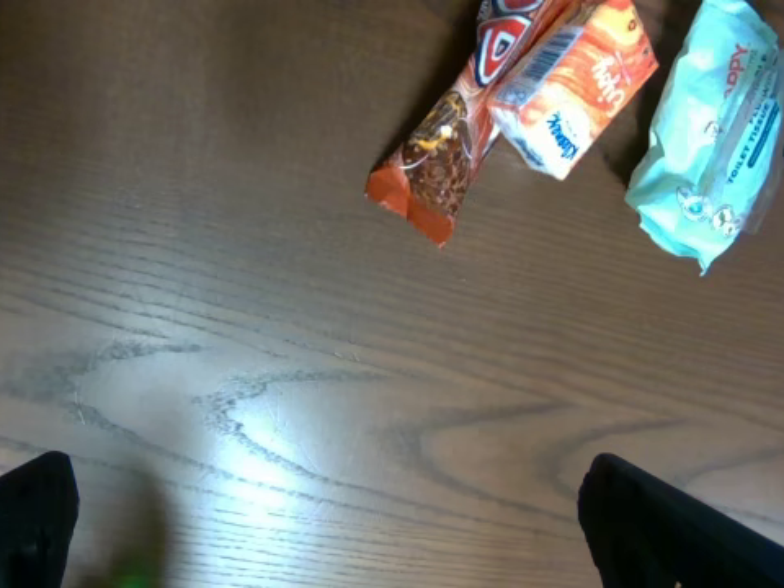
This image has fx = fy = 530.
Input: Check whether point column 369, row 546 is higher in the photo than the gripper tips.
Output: no
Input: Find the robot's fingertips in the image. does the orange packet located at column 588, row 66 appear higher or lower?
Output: higher
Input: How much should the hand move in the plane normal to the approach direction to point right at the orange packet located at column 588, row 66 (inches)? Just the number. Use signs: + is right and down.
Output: [4.6, -2.4]
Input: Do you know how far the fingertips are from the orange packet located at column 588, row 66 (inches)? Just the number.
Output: 8.8
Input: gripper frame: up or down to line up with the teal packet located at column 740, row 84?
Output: up
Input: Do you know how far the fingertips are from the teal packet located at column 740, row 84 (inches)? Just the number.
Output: 11.3
